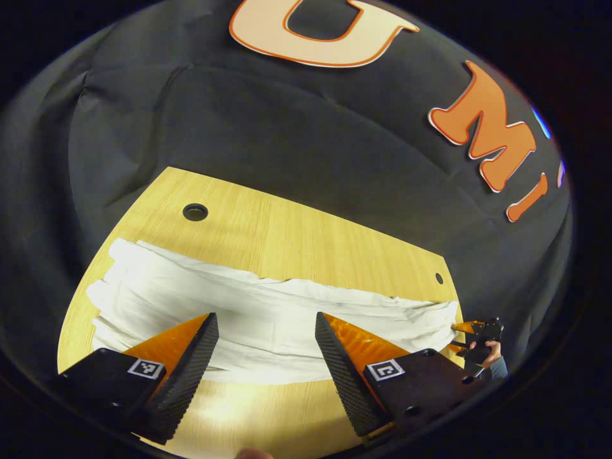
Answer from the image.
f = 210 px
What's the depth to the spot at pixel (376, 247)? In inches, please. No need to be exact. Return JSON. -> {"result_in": 25}
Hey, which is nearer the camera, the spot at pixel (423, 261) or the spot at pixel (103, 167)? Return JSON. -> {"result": "spot at pixel (103, 167)"}
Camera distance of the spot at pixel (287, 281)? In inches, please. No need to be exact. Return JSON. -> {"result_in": 15}
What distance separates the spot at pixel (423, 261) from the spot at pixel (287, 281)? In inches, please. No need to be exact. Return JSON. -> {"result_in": 25}
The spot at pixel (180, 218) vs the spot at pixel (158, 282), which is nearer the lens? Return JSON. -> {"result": "spot at pixel (158, 282)"}
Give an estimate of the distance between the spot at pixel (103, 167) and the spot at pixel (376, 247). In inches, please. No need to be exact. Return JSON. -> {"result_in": 32}
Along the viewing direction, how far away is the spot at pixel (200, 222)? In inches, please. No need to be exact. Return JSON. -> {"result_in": 16}
